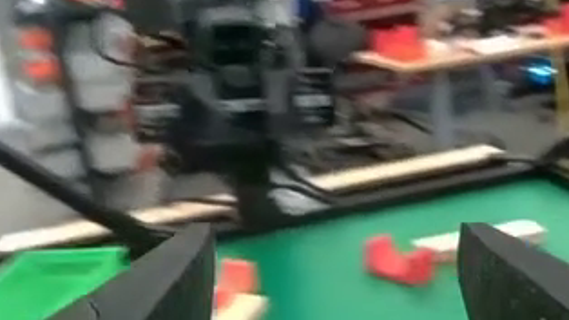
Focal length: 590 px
Q1. Pick the farther one: pixel [49, 232] or pixel [319, 55].
A1. pixel [319, 55]

Q2. Which of these two is further from the camera: pixel [412, 38], pixel [243, 169]?
A2. pixel [412, 38]

Q3. I'm trying to tell which is farther from the camera, pixel [356, 125] or pixel [510, 37].
A3. pixel [356, 125]

Q4. Please report the distance between the lens and pixel [433, 310]. In meters, please.
A4. 0.49 m

Q5. Using depth, how far is pixel [356, 125] from pixel [243, 169] in meters?
A5. 3.07 m

Q6. How far do you reckon pixel [412, 38] is from pixel [49, 232] in meters?
A6. 2.22 m

Q7. Between pixel [319, 55] and pixel [433, 310], what's the distance in meters?
A7. 3.04 m

